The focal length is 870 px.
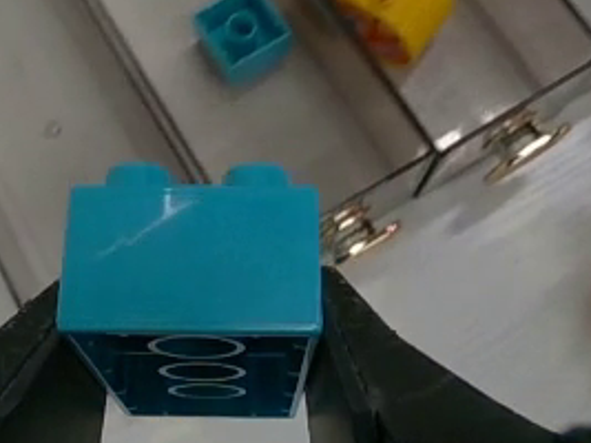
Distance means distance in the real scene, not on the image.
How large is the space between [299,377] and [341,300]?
0.73 inches

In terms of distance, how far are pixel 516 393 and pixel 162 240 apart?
0.922 ft

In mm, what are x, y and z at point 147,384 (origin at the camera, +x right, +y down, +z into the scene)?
(-24, 26, 140)

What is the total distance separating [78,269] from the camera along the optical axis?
0.109 metres

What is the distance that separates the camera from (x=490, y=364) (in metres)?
0.364

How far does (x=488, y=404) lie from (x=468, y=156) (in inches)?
10.61

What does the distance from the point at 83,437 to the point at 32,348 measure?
2.3 centimetres

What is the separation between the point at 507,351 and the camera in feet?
1.200

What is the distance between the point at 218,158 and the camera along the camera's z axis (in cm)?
38.3

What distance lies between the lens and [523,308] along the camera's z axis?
0.370m

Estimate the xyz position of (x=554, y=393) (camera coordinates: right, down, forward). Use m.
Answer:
(0.105, 0.069, 0.362)

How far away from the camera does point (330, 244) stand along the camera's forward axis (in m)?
0.336

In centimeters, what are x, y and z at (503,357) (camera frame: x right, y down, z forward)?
(8.5, 5.6, 36.5)

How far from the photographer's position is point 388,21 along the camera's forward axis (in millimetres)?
360

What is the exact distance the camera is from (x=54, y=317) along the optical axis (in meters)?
0.112

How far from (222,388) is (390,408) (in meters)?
0.062

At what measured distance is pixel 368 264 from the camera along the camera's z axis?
14.67 inches
